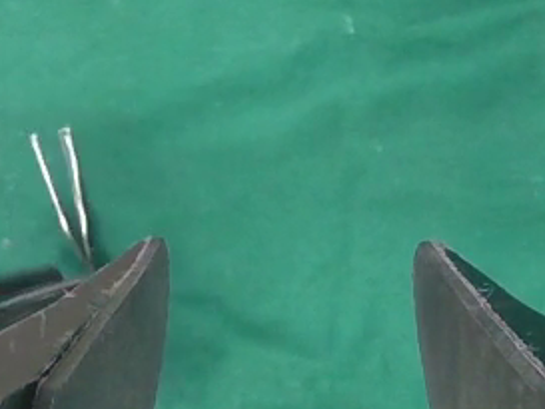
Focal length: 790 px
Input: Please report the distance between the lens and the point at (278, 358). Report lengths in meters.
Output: Depth: 0.371 m.
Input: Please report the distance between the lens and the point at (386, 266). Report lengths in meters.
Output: Depth: 0.322 m.
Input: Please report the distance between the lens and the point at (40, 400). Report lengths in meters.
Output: Depth: 0.079 m.
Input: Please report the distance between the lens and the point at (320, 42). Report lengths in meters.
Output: Depth: 0.292 m.
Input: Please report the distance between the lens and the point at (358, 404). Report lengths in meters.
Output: Depth: 0.359 m.
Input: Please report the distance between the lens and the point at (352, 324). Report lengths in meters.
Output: Depth: 0.343 m.
